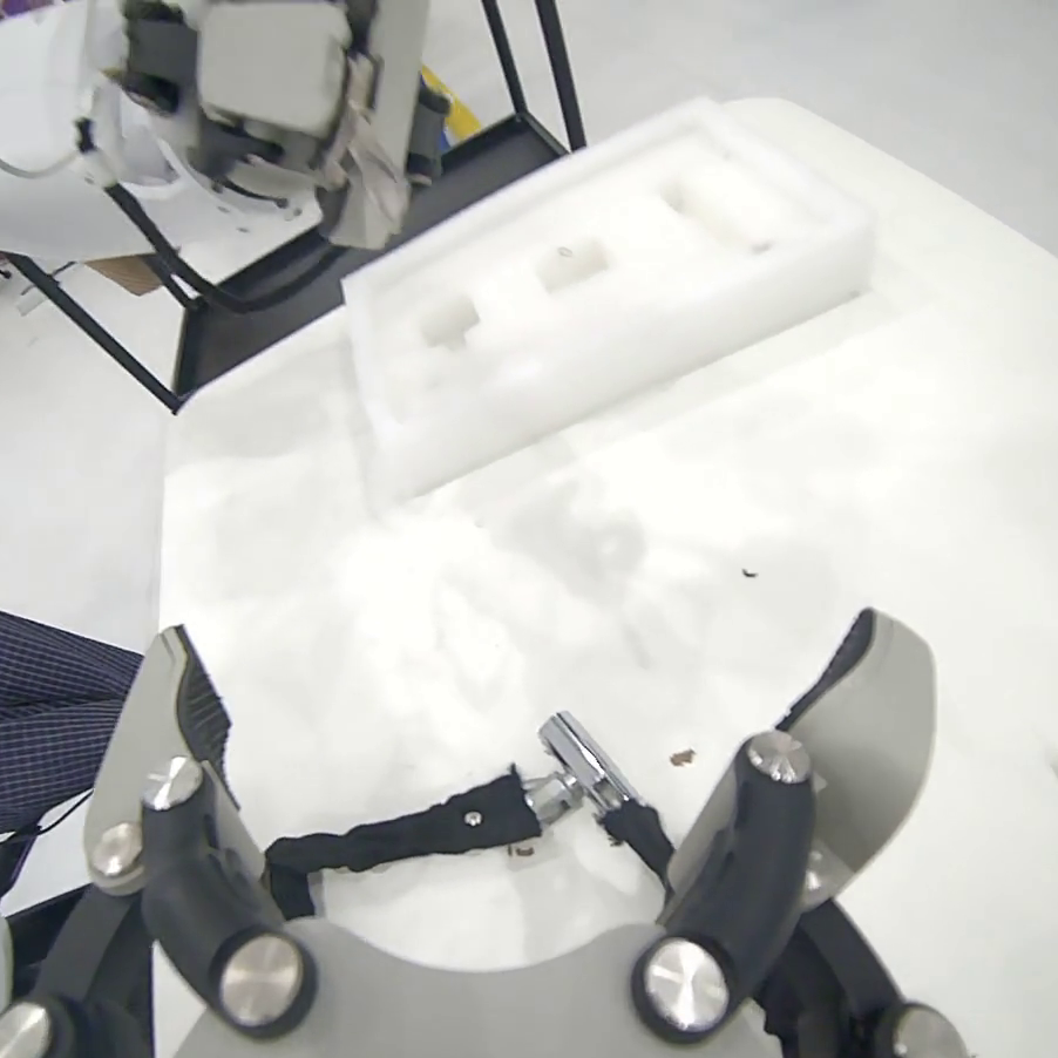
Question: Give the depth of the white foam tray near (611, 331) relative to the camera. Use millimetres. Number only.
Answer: 314

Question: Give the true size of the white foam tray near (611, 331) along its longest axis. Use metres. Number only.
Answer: 0.310

